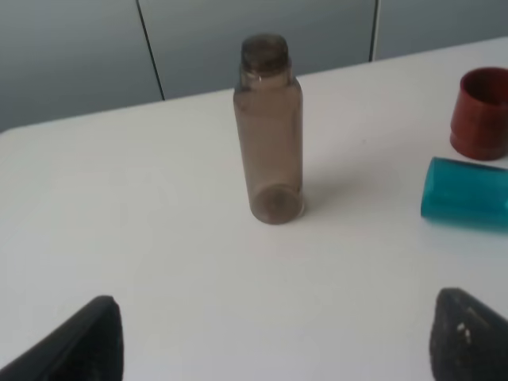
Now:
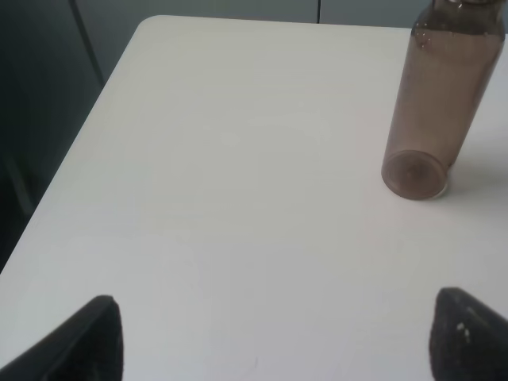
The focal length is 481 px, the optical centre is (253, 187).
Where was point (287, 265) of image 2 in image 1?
[199, 314]
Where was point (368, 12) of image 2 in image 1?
[202, 78]
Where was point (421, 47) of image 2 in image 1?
[243, 111]
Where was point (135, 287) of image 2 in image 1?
out of view
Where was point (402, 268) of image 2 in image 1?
[291, 282]
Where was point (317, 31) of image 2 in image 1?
[163, 106]
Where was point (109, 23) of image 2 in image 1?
out of view
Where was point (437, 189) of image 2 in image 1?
[298, 209]
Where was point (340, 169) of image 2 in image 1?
[218, 218]
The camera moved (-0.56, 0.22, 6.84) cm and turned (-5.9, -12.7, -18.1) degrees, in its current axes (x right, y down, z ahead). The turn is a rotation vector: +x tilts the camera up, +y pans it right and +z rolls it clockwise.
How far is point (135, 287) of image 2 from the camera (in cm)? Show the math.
In image 1: out of view, so can't triangulate
Estimated depth ≈ 40.1 cm
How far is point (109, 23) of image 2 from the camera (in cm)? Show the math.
In image 1: out of view, so can't triangulate
Estimated depth ≈ 78.2 cm
